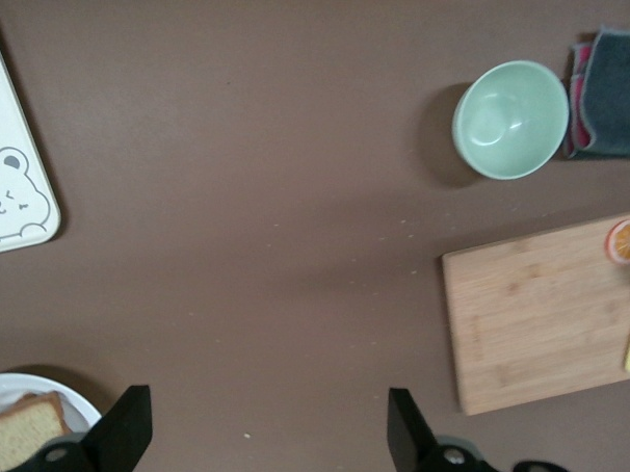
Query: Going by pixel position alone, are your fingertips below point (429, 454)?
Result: no
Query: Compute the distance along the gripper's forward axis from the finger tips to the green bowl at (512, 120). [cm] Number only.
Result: 31.7
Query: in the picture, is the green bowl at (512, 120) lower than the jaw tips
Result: no
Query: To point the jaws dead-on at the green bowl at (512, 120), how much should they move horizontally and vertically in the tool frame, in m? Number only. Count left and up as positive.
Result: (-0.259, 0.175)
